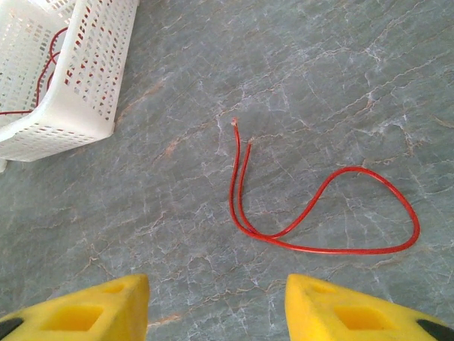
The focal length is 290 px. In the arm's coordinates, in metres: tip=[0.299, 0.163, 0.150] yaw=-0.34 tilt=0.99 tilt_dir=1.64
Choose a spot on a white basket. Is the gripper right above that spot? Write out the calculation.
White basket: pixel (73, 116)
Where the gripper would land: (320, 299)
Offset right in the image ≈ -0.225 m
Offset up in the image ≈ 0.188 m
Image right, in the arm's axes = (cos(yaw), sin(yaw)) = (cos(-0.34), sin(-0.34)) = (0.943, -0.333)
Image up, in the arm's axes = (-sin(yaw), cos(yaw)) = (0.333, 0.943)
Move = offset right × image right + offset up × image up = -0.225 × (0.943, -0.333) + 0.188 × (0.333, 0.943) = (-0.150, 0.252) m
Target = tip + move = (0.299, 0.163) + (-0.150, 0.252) = (0.149, 0.415) m
Distance to move = √((-0.150)² + 0.252²) = 0.293 m
Lined up (within 0.02 m)? 0.293 ≥ 0.02, so no
